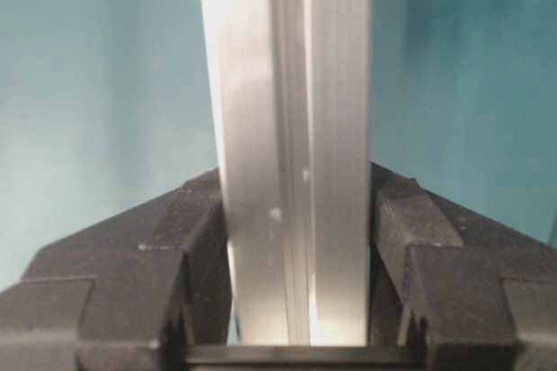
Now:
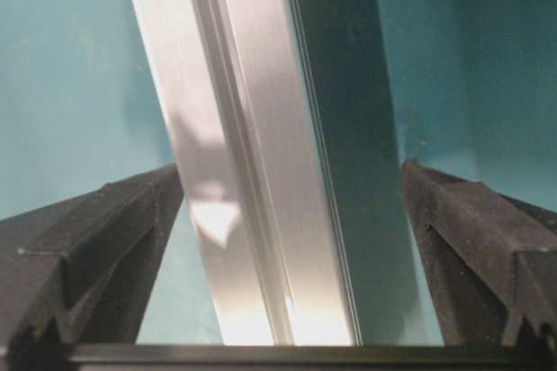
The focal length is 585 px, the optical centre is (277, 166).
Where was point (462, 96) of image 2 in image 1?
[387, 18]
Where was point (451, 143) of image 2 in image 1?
[374, 43]
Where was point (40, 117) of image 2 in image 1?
out of view
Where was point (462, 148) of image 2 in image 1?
[379, 47]
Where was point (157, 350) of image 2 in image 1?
on the gripper
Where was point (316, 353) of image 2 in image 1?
on the gripper
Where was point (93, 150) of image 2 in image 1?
out of view
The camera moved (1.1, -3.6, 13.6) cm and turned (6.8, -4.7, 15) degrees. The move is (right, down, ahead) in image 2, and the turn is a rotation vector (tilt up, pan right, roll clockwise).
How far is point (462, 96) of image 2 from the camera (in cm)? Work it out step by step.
Match in image 1: (387, 18)
Lens distortion: small
Without the rotation = (387, 18) rotated by (-6.8, 4.7, -15) degrees = (401, 58)
Shift in x = 401 - 462 = -61 px
Pixels from centre = 401 - 277 = 124 px
Depth = (focal length * move right - pixels from centre * move ahead) / shift = (585 * 1.1 - 124 * 13.6) / (-61) = (643.5 - 1686.4) / (-61) = -1042.9 / (-61) = 17.1 cm
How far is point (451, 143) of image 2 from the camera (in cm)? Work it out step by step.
Match in image 1: (374, 43)
Lens distortion: small
Without the rotation = (374, 43) rotated by (-6.8, 4.7, -15) degrees = (395, 85)
Shift in y = 85 - 143 = -58 px
Pixels from centre = 85 - 166 = -81 px
Depth = (focal length * move down - pixels from centre * move ahead) / shift = (585 * (-3.6) - (-81) * 13.6) / (-58) = (-2106 - (-1101.6)) / (-58) = -1004.4 / (-58) = 17.3 cm
